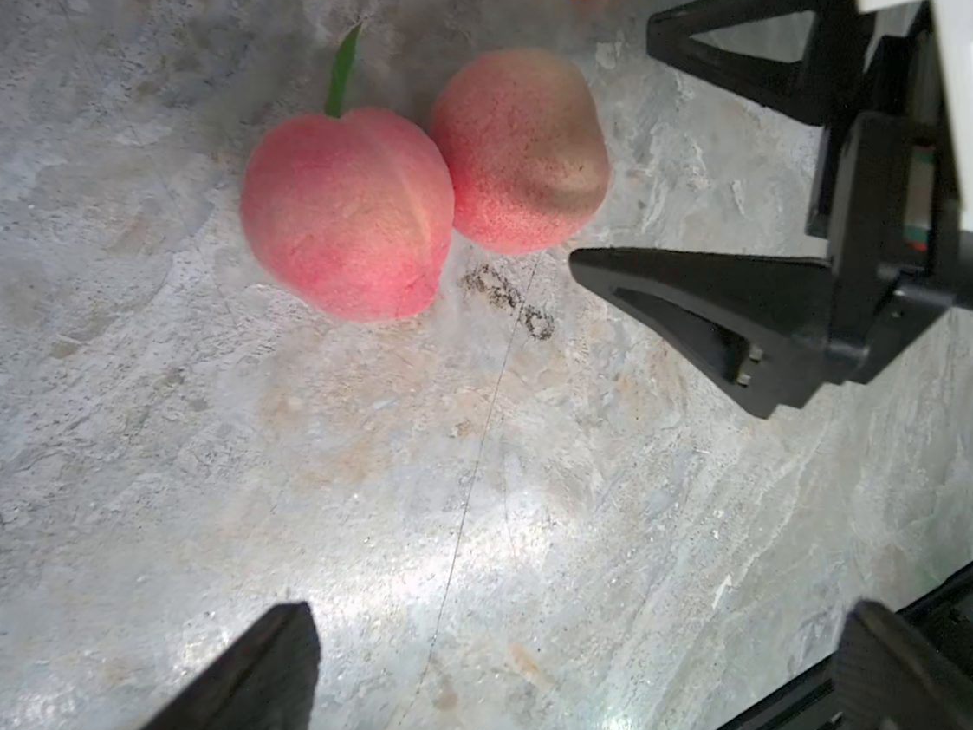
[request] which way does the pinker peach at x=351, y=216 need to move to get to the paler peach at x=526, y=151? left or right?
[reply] right
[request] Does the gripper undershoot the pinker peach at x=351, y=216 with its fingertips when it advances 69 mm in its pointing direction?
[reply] Yes
